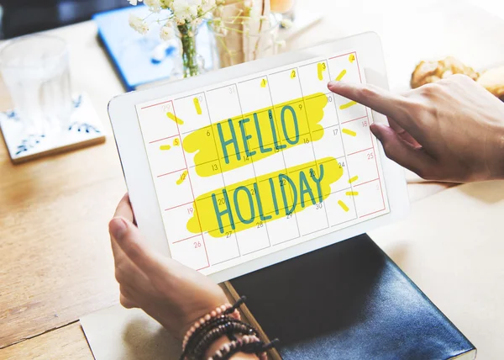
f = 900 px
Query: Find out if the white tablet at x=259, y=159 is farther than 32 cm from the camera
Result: Yes.
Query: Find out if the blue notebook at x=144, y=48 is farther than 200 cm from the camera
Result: No.
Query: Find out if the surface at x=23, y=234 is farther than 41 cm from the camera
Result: Yes.
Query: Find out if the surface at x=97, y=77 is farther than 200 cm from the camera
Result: No.
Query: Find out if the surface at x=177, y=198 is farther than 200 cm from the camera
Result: No.
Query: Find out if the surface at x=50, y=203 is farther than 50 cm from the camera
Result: Yes.
